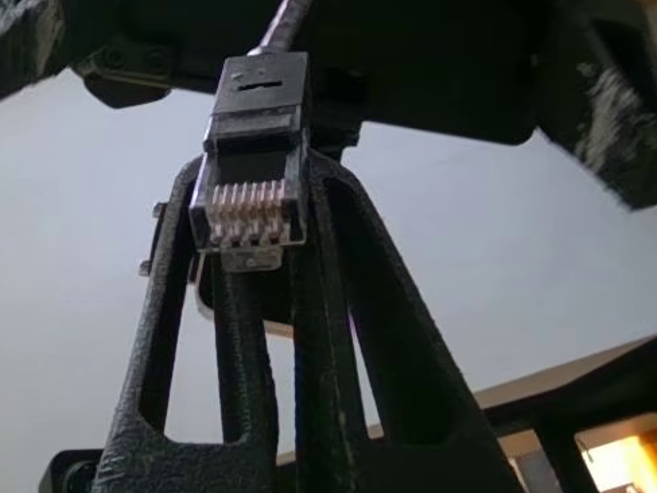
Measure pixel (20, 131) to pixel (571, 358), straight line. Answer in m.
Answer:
1.33 m.
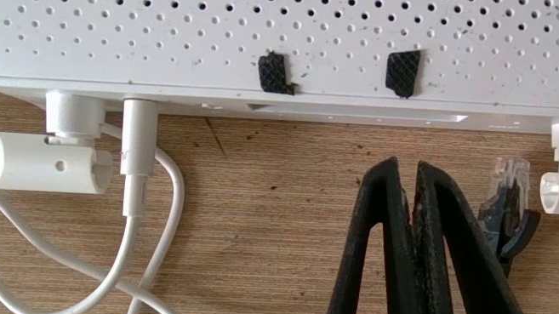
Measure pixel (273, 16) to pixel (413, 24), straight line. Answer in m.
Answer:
0.03 m.
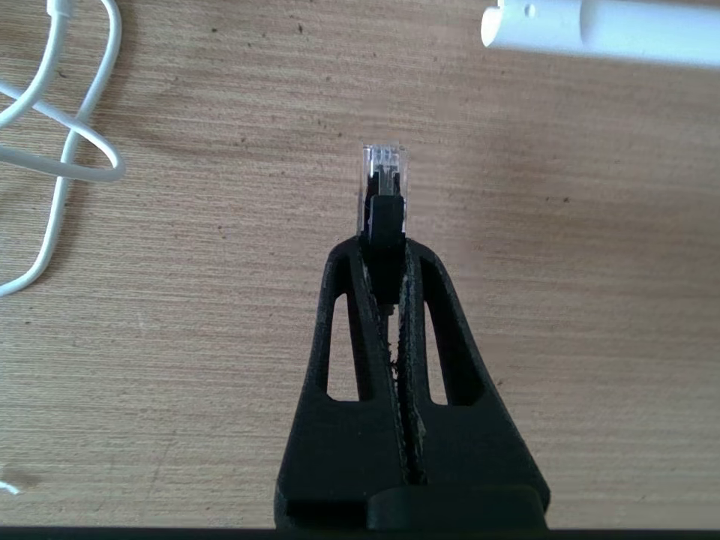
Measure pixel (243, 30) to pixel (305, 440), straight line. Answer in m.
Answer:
0.12 m.
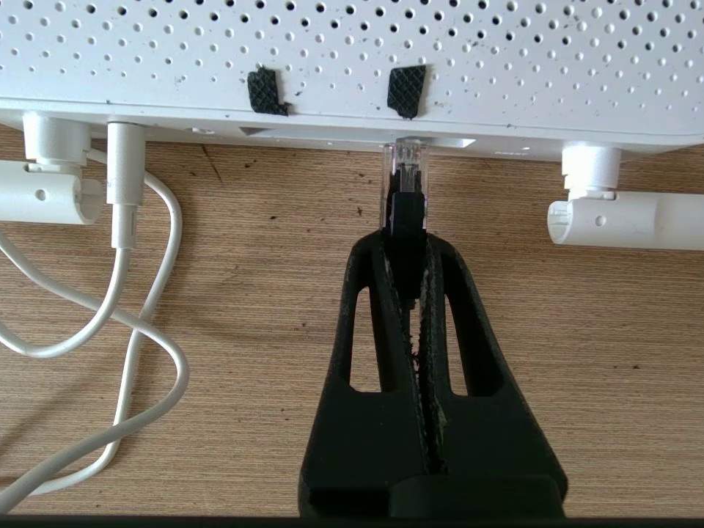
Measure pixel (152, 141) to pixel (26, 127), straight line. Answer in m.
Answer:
0.03 m.
